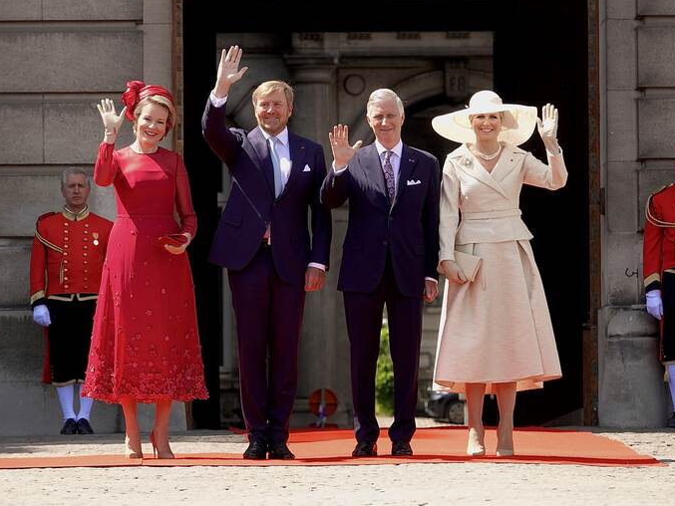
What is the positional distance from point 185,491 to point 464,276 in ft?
12.1

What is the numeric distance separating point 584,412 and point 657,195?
1.81 metres

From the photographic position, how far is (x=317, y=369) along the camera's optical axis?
4660cm

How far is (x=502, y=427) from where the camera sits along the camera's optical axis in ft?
62.7

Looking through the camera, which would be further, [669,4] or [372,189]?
[669,4]

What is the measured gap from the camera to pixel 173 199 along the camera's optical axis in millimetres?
19253

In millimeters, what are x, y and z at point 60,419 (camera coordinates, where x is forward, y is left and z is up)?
(25368, 1845, -1111)

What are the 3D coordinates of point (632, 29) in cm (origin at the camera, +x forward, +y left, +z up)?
(2607, -202, 153)

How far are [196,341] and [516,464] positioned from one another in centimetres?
219

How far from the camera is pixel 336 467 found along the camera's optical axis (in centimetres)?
1778

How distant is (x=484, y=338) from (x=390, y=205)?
32.2 inches

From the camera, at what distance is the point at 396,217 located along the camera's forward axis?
19155mm

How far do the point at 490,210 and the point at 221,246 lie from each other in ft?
4.64

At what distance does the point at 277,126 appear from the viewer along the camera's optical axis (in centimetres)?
1908

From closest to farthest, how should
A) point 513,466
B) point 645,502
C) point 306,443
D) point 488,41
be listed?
1. point 645,502
2. point 513,466
3. point 306,443
4. point 488,41

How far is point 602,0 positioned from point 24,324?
15.0 feet

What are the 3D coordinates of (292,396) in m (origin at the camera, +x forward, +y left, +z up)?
(18.99, 0.22, -0.72)

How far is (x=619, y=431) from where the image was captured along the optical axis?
23.8 meters

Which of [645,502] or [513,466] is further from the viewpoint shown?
[513,466]

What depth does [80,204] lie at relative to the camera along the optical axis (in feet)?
83.4

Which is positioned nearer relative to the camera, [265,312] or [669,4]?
[265,312]

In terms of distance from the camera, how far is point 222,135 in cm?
1888

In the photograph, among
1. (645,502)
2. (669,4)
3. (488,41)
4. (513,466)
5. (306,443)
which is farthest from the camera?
(488,41)
